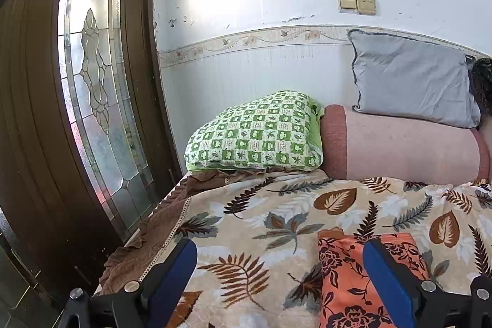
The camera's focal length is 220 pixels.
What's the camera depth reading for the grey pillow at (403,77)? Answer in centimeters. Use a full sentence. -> The grey pillow at (403,77) has a depth from the camera of 73.0 centimetres.
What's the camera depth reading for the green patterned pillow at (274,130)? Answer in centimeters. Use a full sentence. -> The green patterned pillow at (274,130) has a depth from the camera of 75.4 centimetres.
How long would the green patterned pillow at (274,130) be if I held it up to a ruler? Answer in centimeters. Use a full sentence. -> End to end, the green patterned pillow at (274,130) spans about 50.0 centimetres.
